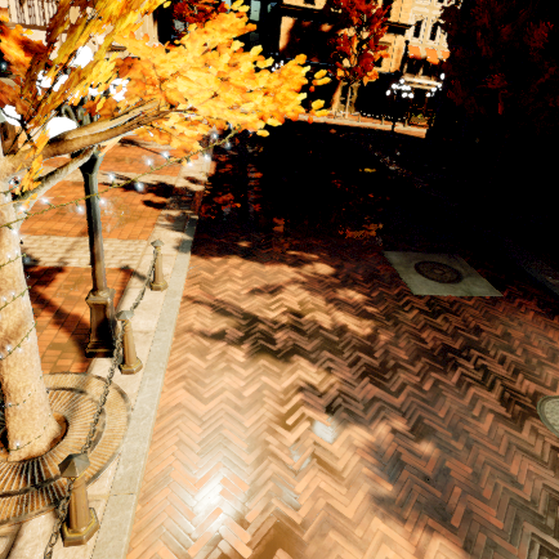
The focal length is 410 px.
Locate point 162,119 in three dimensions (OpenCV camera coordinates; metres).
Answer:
(-0.78, -1.09, 2.78)

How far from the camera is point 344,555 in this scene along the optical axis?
3.87m

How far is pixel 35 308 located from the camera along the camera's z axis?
21.5 ft

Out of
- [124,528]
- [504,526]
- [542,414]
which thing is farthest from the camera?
[542,414]

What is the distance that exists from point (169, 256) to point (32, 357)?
4.49 metres

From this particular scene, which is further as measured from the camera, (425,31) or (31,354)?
(425,31)

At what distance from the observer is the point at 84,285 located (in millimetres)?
7205

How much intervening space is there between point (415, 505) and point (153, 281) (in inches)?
199

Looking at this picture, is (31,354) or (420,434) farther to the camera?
(420,434)

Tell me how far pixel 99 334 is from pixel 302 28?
35.3m

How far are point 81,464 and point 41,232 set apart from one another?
22.2ft

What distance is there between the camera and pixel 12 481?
164 inches

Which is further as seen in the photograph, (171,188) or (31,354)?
(171,188)

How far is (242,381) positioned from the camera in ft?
18.6

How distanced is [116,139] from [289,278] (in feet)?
15.3

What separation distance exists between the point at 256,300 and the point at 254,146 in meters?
13.8

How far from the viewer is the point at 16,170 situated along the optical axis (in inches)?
112

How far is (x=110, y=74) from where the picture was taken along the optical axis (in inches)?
92.5

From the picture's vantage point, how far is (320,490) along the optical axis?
4404 mm

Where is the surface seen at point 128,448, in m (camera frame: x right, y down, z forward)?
(-1.51, 1.69, 4.51)

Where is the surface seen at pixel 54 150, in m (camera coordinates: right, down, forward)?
(-1.54, -0.91, 2.94)

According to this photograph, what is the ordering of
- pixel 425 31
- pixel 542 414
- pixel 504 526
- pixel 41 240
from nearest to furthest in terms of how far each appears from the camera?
pixel 504 526 → pixel 542 414 → pixel 41 240 → pixel 425 31

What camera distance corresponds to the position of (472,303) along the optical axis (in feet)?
26.3
